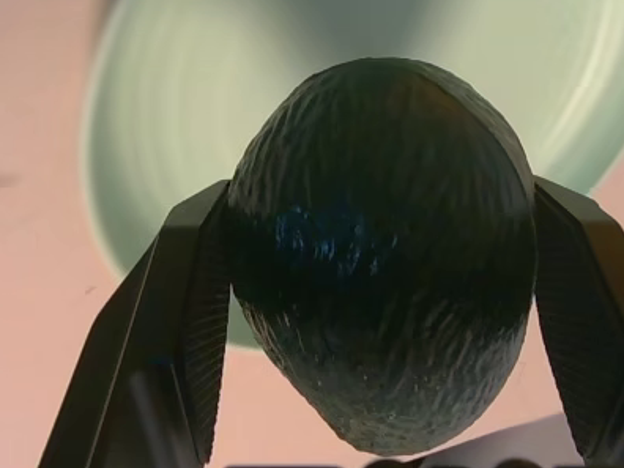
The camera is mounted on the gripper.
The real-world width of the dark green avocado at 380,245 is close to 5.8cm.
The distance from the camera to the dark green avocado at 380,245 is 9.0cm.
